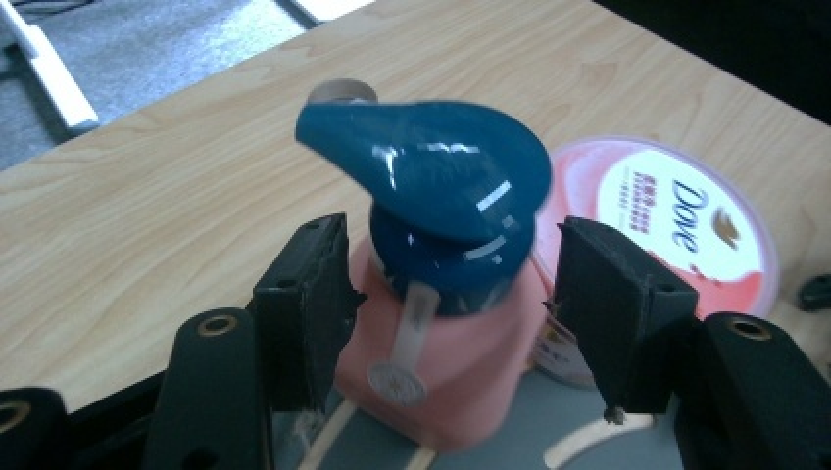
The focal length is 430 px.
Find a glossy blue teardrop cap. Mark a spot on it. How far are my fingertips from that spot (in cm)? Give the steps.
Where the fingertips would meet: at (451, 263), depth ≈ 11.4 cm
Glossy blue teardrop cap: at (447, 161), depth ≈ 7.9 cm
Ahead = object depth - fingertip depth = 7.9 - 11.4 = -3.5 cm
Right of the fingertips ≈ -0.4 cm
Down from the fingertips ≈ -2.1 cm
Distance = sqrt(ahead^2 + right^2 + down^2) = sqrt((-3.5)^2 + (-0.4)^2 + (-2.1)^2) = 4.1 cm
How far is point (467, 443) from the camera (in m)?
0.130
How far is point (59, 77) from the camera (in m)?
1.150
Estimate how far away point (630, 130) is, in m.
0.296
